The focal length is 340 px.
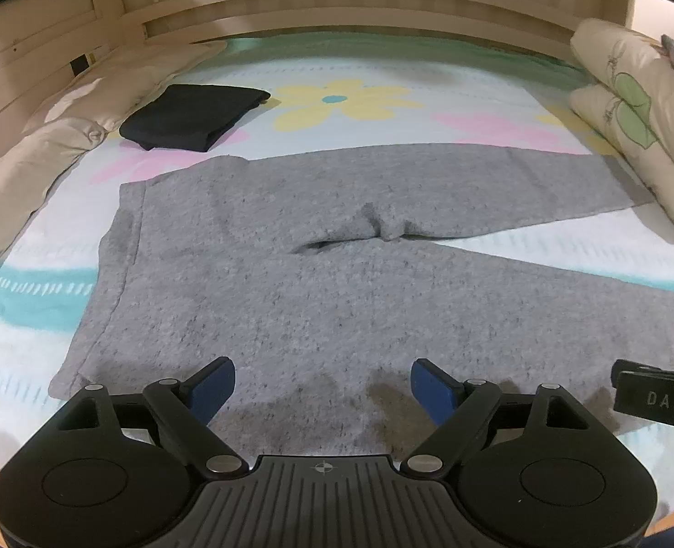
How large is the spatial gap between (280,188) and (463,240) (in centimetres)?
22.1

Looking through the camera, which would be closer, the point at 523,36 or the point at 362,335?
the point at 362,335

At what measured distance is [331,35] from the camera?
953 mm

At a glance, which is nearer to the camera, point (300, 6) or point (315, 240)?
point (315, 240)

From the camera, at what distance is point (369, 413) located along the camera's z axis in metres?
0.23

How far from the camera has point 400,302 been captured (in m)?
0.29

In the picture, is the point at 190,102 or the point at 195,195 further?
the point at 190,102

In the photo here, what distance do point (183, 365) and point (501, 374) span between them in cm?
25.6

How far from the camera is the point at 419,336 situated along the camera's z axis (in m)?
0.27

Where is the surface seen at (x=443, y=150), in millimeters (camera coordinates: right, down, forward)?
(158, -186, 469)

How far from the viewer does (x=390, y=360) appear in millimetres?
256

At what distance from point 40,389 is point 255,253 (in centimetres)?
28.2

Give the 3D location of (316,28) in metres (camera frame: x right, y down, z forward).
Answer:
(-0.063, -0.857, 0.959)

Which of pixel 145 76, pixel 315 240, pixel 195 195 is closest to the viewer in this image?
pixel 315 240

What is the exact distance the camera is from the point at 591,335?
256 millimetres

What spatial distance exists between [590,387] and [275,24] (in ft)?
4.20

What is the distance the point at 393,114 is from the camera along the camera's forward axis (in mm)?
554

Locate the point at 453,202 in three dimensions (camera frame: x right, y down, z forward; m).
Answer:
(0.140, -0.086, 0.386)

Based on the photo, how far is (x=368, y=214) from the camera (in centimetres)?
33.1

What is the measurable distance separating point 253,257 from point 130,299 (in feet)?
0.43

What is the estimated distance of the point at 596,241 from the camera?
0.34 metres

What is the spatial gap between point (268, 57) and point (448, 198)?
803 millimetres

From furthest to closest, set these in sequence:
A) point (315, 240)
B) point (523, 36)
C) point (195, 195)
point (523, 36), point (195, 195), point (315, 240)
